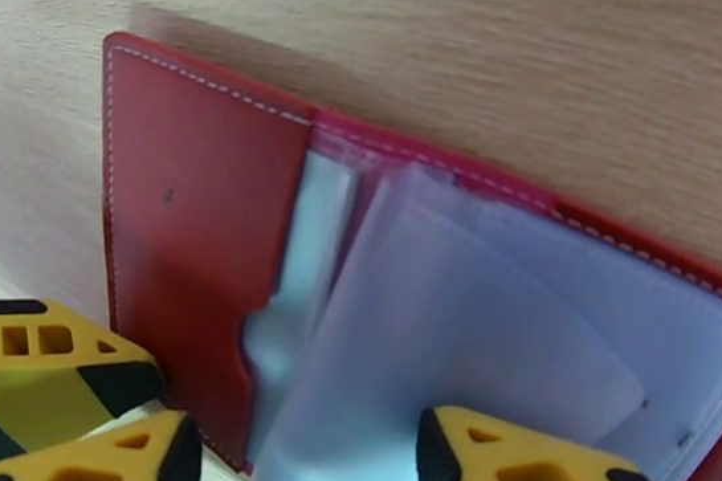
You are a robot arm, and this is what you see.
<question>Operator question: how far should I jog the arm left/right and up/down to center on the card holder at (208, 150)?</question>
<answer>Roughly 0.8 inches left and 1.4 inches up.</answer>
<question>In the direction the gripper is pointing, how far off is the card holder at (208, 150)?</question>
<answer>Approximately 1.7 inches.</answer>
